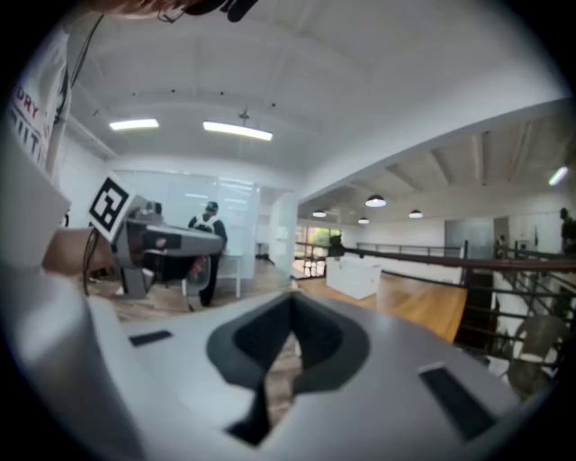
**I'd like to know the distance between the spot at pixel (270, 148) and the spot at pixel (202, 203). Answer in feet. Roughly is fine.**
8 ft

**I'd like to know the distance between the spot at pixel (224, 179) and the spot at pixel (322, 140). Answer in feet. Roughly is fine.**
8 ft

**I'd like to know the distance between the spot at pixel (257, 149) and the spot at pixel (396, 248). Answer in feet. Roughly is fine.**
26 ft

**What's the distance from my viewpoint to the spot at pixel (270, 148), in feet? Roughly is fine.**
11 ft

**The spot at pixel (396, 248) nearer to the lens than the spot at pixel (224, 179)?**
no

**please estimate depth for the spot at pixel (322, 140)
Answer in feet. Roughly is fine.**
9 ft

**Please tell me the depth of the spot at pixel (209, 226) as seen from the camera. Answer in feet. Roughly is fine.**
5 ft

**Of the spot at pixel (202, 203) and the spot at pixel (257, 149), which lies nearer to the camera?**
the spot at pixel (202, 203)

